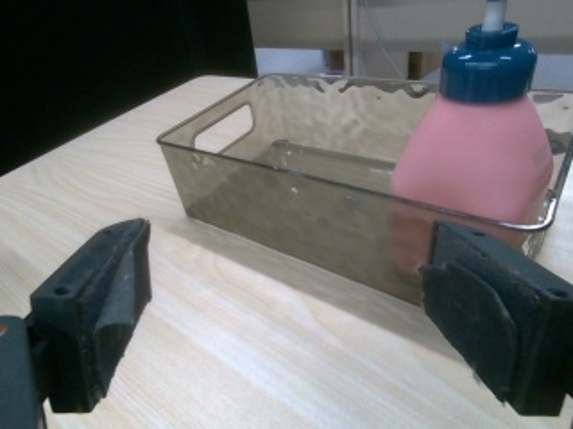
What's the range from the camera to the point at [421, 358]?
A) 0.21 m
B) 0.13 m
A
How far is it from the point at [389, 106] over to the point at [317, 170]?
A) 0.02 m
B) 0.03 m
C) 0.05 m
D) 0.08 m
D
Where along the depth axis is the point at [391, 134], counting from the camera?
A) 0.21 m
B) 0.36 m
B
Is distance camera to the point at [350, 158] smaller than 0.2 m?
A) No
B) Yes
A
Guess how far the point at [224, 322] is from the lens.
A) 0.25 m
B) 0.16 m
A
